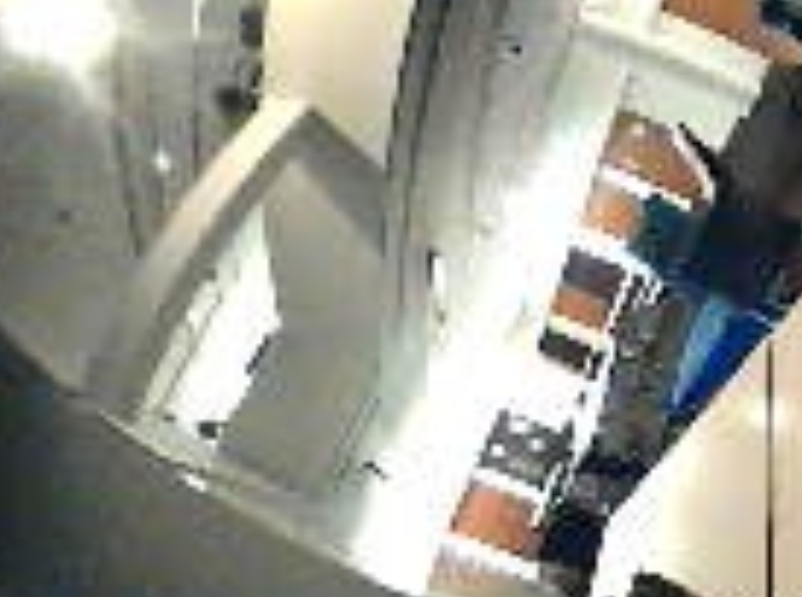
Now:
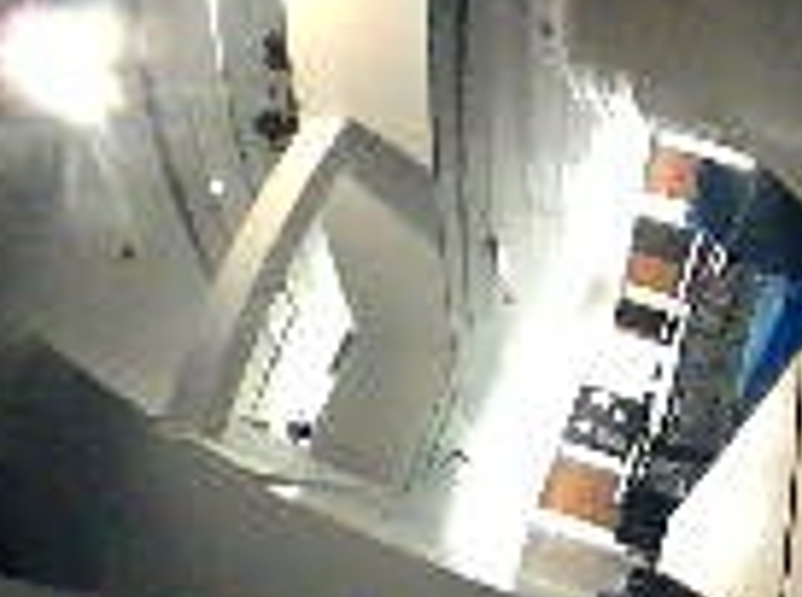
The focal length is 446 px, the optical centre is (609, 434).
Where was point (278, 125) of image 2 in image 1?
[237, 103]
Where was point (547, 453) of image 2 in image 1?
[461, 474]
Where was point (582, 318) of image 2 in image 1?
[507, 343]
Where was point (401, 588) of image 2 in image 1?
[313, 594]
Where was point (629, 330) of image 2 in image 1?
[552, 360]
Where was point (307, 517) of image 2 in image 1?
[219, 511]
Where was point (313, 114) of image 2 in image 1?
[276, 96]
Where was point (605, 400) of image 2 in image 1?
[524, 428]
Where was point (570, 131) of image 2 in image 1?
[521, 153]
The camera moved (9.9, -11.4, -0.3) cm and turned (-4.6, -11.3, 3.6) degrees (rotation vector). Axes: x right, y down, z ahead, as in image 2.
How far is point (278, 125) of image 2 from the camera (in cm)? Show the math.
Same point in image 1: (237, 103)
Lens distortion: too large to triangulate
Estimated depth ≈ 301.3 cm
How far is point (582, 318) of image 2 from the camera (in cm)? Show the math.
Same point in image 1: (507, 343)
Lens distortion: small
With the camera's turn undone = (507, 343) rotated by (4.6, 11.3, -3.6) degrees = (589, 312)
Disparity in x = 589 - 582 = 7 px, too small to triangulate
Estimated depth ≈ 579.0 cm
